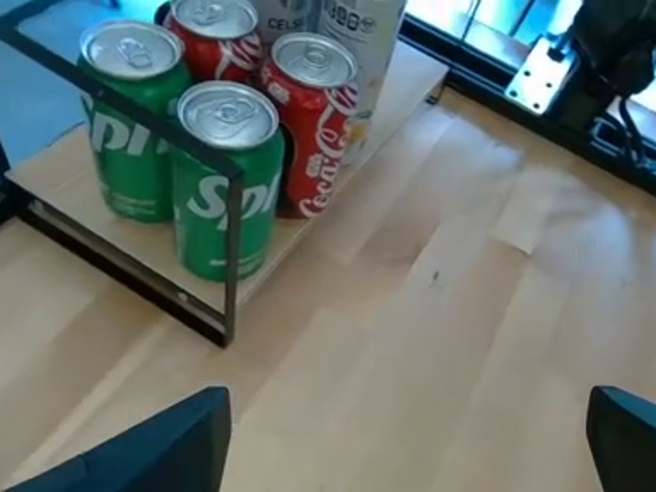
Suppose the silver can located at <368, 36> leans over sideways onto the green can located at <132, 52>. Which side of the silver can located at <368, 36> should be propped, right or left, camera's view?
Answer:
Left.
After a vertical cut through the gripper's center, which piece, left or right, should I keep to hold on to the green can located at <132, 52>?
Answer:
Left.
